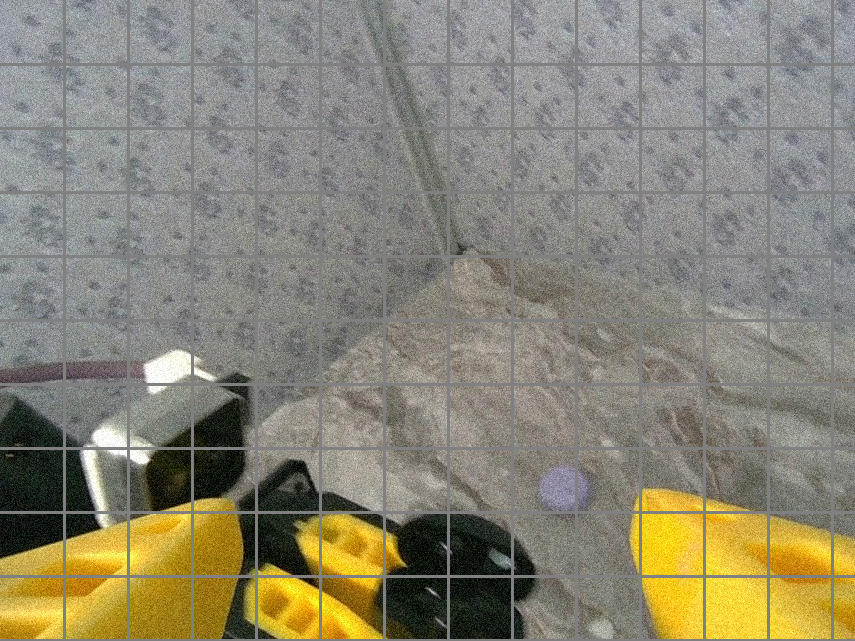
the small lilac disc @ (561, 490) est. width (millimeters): 48
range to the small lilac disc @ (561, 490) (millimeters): 505
